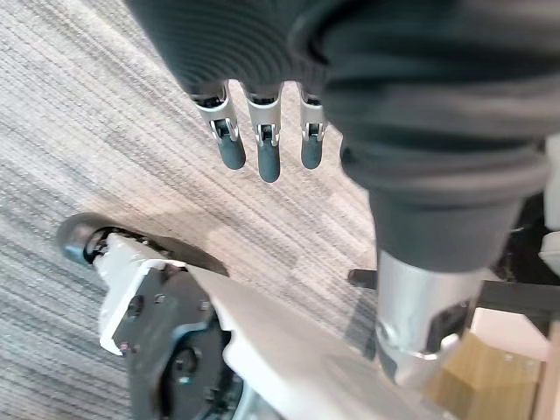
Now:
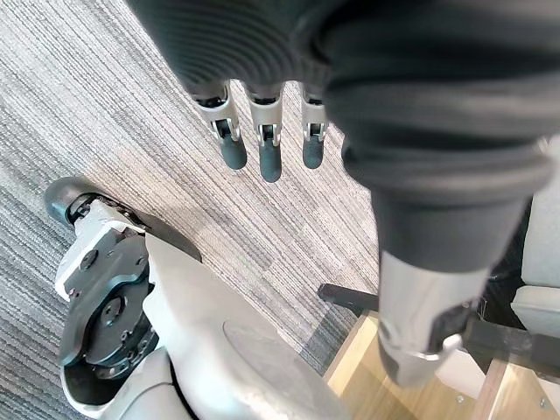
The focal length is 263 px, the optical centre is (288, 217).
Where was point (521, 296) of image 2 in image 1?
[548, 243]
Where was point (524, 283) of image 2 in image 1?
[549, 230]
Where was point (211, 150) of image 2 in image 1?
[213, 155]
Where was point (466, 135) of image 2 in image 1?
on the gripper
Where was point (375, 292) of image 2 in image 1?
hidden
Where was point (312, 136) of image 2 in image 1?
on the gripper
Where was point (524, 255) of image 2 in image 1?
[546, 204]
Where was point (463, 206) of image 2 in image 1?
on the gripper
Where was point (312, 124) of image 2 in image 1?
on the gripper
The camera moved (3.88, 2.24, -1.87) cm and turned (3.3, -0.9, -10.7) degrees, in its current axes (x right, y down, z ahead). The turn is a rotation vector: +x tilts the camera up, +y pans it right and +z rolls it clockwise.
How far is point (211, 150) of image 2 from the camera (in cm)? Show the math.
Match in image 1: (213, 155)
Lens distortion: small
Corrected for the turn = (213, 155) rotated by (-3.3, 0.9, 10.7) degrees = (230, 159)
Disparity in x = 230 - 211 = 19 px
Pixels from centre = 230 - 288 = -58 px
Depth = (focal length * move right - pixels from centre * move ahead) / disparity = (263 * 3.88 - (-58) * (-1.87)) / 19 = (1020.44 - 108.46) / 19 = 911.98 / 19 = 48.0 cm
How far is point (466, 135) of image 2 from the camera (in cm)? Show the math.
Match in image 1: it moves with the camera, so can't triangulate
Estimated depth: about 3.9 cm
